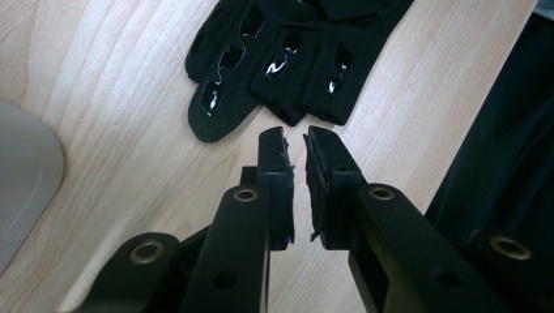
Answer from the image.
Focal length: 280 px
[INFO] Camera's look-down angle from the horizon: 81°
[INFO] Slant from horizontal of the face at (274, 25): 9°
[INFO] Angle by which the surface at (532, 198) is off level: 16°
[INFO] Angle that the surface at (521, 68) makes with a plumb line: 84°
